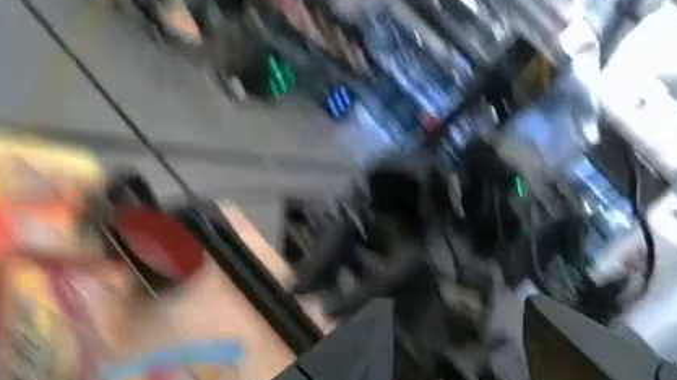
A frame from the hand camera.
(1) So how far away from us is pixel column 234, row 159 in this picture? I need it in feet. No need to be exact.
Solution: Roughly 12 ft
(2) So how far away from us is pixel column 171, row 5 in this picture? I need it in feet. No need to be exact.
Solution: Roughly 14 ft
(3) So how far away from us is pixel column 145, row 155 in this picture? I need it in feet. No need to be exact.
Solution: Roughly 9 ft
